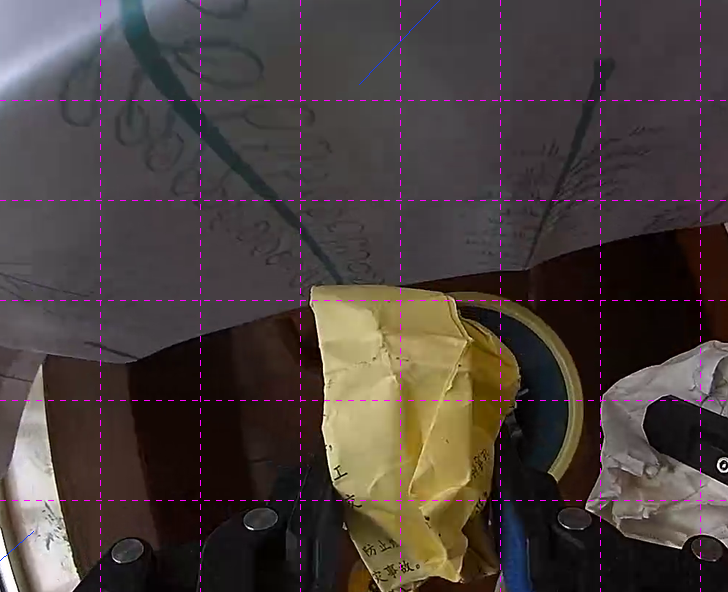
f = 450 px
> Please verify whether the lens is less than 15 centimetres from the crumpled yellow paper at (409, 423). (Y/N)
Y.
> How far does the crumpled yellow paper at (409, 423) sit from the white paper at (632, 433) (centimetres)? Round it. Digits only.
9
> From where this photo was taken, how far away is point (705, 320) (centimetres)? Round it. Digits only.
53
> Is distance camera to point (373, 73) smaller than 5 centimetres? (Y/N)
N.
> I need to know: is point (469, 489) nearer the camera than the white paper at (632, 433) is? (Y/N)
Y.
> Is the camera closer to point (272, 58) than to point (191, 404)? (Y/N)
Y.
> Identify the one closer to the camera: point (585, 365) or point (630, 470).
point (630, 470)
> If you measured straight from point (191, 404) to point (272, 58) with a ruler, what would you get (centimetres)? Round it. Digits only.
75
